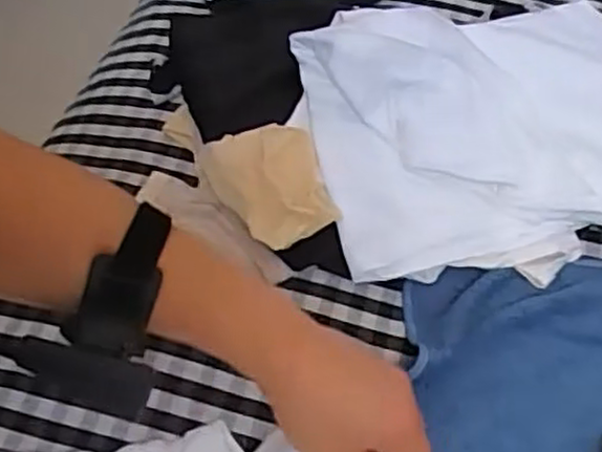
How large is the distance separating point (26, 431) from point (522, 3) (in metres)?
0.627

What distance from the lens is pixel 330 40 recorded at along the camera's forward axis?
617 mm

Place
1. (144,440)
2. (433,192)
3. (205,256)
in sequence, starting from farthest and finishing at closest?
(433,192)
(144,440)
(205,256)

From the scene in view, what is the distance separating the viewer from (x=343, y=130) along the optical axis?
61.0 centimetres

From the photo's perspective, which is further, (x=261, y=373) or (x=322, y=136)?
(x=322, y=136)

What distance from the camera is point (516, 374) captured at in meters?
0.555

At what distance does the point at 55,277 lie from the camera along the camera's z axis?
0.388 metres

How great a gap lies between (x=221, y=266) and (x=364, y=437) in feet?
0.408

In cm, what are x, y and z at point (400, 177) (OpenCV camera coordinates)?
(8.0, -4.0, 59.9)

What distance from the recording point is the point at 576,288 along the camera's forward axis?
1.942 ft

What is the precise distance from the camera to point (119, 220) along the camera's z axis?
0.395 meters

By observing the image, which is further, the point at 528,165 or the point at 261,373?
the point at 528,165

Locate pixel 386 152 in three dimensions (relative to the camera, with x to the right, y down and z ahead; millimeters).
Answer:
(70, -61, 601)

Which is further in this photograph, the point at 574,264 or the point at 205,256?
the point at 574,264

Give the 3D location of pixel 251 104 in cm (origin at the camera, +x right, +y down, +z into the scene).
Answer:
(-4.4, -10.9, 65.9)

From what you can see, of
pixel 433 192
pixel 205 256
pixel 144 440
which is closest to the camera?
pixel 205 256

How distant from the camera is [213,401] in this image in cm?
54.3

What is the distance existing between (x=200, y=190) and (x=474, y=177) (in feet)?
0.745

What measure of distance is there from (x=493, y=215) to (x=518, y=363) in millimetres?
119

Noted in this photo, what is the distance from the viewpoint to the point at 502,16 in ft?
2.491

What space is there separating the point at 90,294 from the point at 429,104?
32.5 cm

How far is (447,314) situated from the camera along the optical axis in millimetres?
572

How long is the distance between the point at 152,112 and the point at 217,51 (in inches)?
3.29
